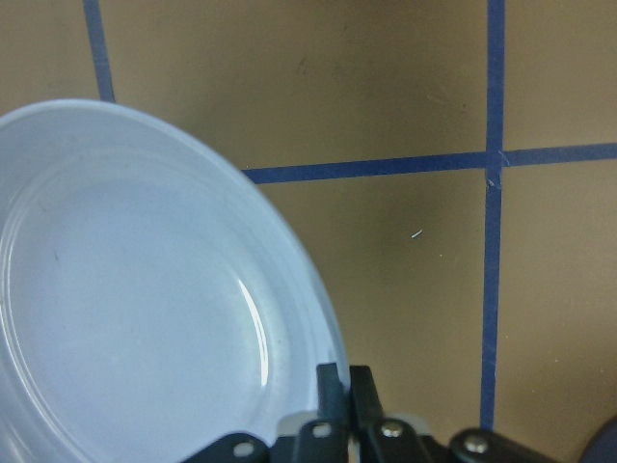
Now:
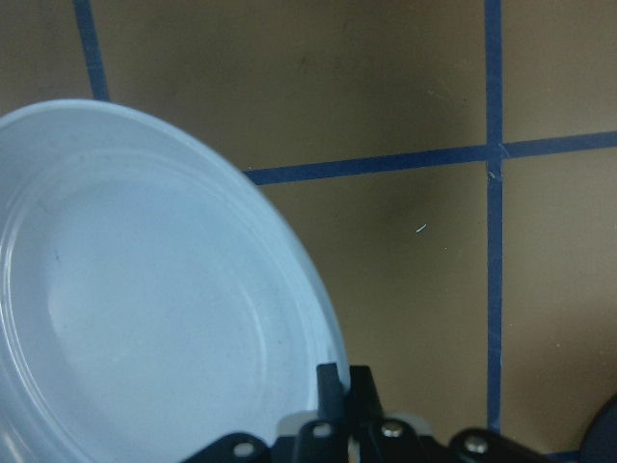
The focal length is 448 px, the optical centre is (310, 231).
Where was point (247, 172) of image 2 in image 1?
[246, 171]
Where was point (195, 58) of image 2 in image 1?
[197, 57]
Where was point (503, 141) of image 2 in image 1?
[503, 149]
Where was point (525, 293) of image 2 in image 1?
[523, 305]
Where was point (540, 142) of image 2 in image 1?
[542, 151]
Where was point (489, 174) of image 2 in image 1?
[488, 181]
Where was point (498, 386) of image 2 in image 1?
[493, 398]
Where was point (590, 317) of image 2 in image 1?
[590, 333]
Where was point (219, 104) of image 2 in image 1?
[219, 103]
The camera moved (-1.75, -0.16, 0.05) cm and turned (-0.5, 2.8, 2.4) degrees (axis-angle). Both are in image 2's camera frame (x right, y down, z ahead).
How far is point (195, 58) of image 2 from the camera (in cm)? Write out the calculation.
In image 1: (197, 57)
Lens distortion: small
Corrected for the turn = (197, 57) rotated by (0.5, -2.8, -2.4) degrees = (166, 55)
Parallax in x = 166 - 195 = -29 px
Pixels from centre = 166 - 310 = -144 px
Depth = (focal length · move right - pixels from centre · move ahead) / parallax = (448 · (-1.75) - (-144) · 0.05) / (-29) = (-784 - (-7.2)) / (-29) = -776.8 / (-29) = 26.8 cm
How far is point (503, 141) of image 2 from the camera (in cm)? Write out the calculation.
In image 1: (503, 149)
Lens distortion: small
Corrected for the turn = (503, 149) rotated by (0.5, -2.8, -2.4) degrees = (474, 139)
Parallax in x = 474 - 503 = -29 px
Pixels from centre = 474 - 310 = 164 px
Depth = (focal length · move right - pixels from centre · move ahead) / parallax = (448 · (-1.75) - 164 · 0.05) / (-29) = (-784 - 8.2) / (-29) = -792.2 / (-29) = 27.3 cm
